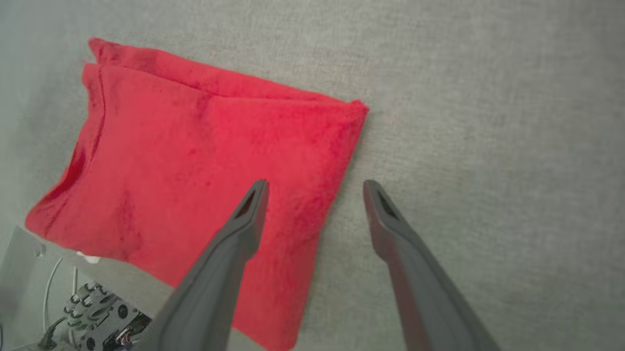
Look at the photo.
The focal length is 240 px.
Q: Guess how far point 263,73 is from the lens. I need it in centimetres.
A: 18.2 centimetres
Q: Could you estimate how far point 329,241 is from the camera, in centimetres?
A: 15.4 centimetres
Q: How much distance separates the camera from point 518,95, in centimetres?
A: 13.8 centimetres
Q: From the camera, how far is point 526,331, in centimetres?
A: 12.2 centimetres
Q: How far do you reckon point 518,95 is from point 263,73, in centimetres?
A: 16.8 centimetres
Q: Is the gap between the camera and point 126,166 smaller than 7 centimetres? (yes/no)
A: no
